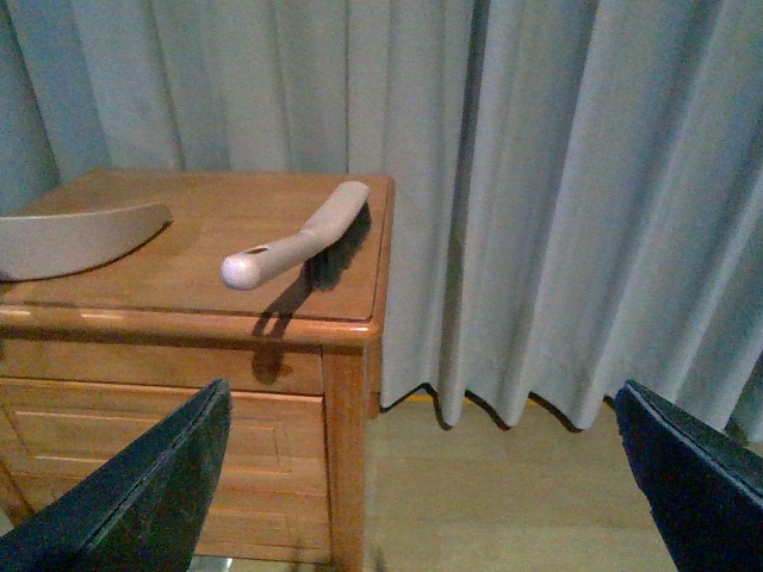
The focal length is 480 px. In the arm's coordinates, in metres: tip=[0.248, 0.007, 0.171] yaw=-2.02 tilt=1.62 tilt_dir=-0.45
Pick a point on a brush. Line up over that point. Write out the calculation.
Brush: at (297, 243)
Spot straight below the gripper: below the picture
Offset right in the picture ≈ -0.075 m
Offset up in the picture ≈ 0.261 m
Picture right, in the arm's axes = (cos(yaw), sin(yaw)) = (cos(-2.02), sin(-2.02)) = (-0.434, -0.901)
Picture up, in the arm's axes = (-sin(yaw), cos(yaw)) = (0.901, -0.434)
Move = offset right × picture right + offset up × picture up = -0.075 × (-0.434, -0.901) + 0.261 × (0.901, -0.434) = (0.268, -0.046) m
New position = tip + move = (0.248, 0.007) + (0.268, -0.046) = (0.516, -0.039) m
Length of the move = √(0.268² + (-0.046)²) = 0.272 m
Lined up before moving (within 0.02 m)? 0.272 ≥ 0.02, so no
